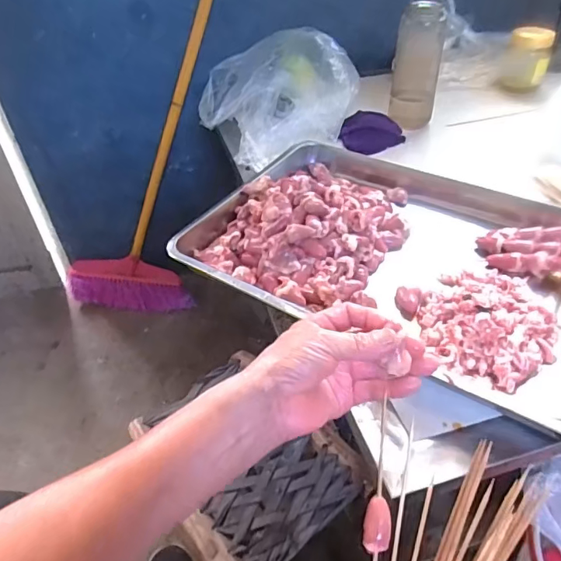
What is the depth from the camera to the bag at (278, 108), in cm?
78.9
